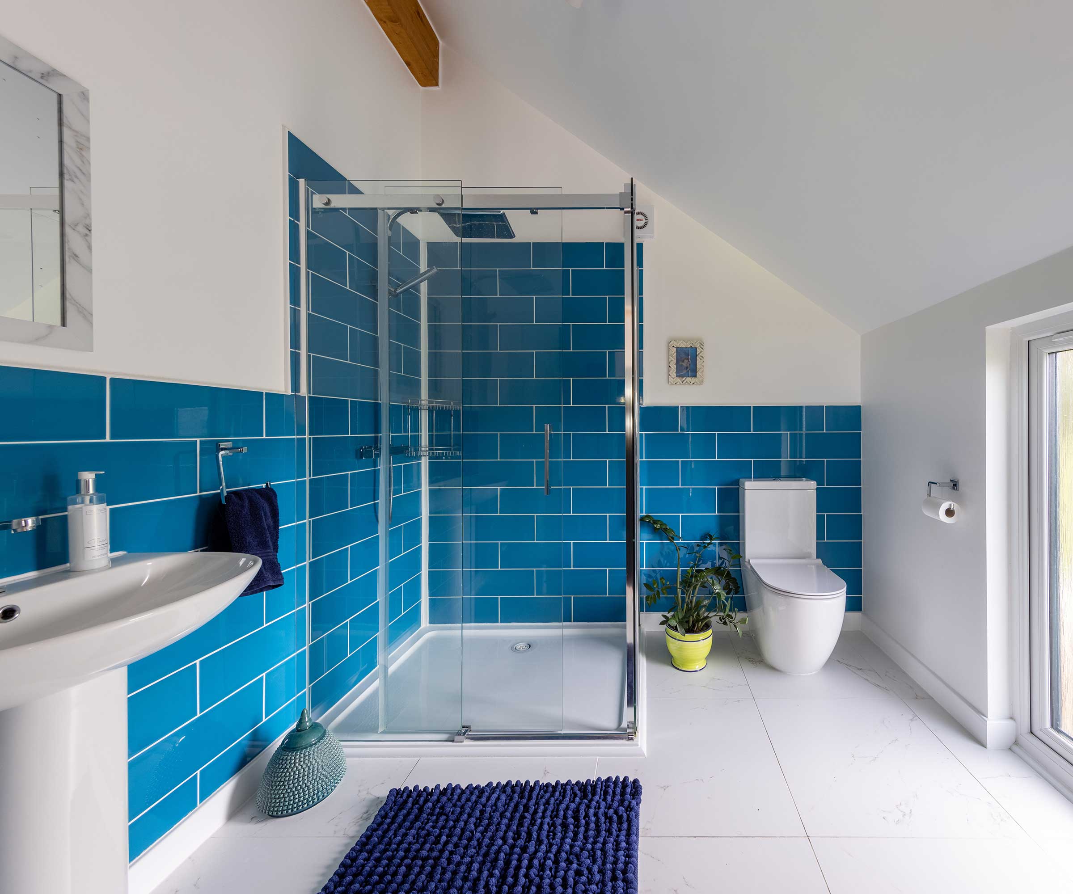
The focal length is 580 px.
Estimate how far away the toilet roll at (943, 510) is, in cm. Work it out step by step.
Endpoints: (922, 503), (959, 514)
True span ≈ 14.2 cm
Span in the image = sqrt((959 - 922)^2 + (514 - 503)^2) = 39 px
Depth = focal length * true span / span in the image = 580 * 14.2 / 39 = 211.2 cm
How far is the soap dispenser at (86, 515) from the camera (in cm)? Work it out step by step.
Endpoints: (87, 471), (89, 570)
True span ≈ 18.9 cm
Span in the image = sqrt((89 - 87)^2 + (570 - 471)^2) = 99 px
Depth = focal length * true span / span in the image = 580 * 18.9 / 99 = 110.7 cm
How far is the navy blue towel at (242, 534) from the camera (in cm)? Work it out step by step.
Endpoints: (241, 489), (249, 595)
True span ≈ 29.1 cm
Span in the image = sqrt((249 - 241)^2 + (595 - 489)^2) = 106 px
Depth = focal length * true span / span in the image = 580 * 29.1 / 106 = 159.2 cm
